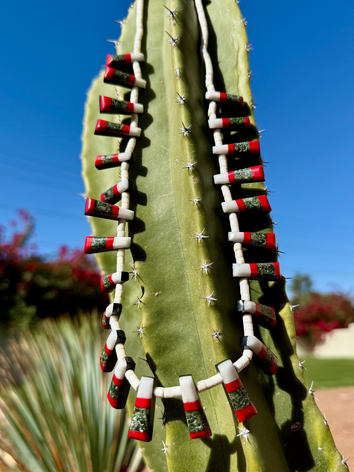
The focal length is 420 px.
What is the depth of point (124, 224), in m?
0.232
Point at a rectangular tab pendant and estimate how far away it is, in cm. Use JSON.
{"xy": [143, 411], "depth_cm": 19.1}
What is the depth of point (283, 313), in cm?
22.5
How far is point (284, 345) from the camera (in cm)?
22.2
